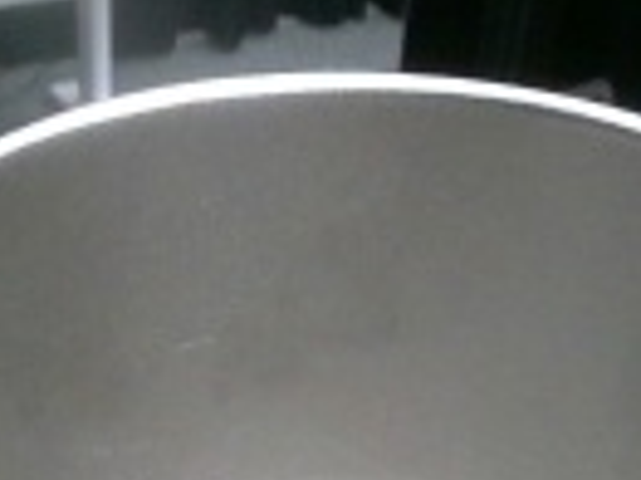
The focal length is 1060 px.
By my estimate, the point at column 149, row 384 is 10.8 cm from the camera.
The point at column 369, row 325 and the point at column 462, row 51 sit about 156.3 cm from each other.
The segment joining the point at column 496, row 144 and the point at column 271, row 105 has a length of 2.1 cm.
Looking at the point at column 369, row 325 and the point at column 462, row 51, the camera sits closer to the point at column 369, row 325.
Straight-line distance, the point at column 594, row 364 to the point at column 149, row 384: 4.4 cm.
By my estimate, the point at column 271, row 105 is 9.7 cm from the camera.
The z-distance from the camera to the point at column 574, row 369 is 10.4 cm.
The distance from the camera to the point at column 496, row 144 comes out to 9.9 cm.
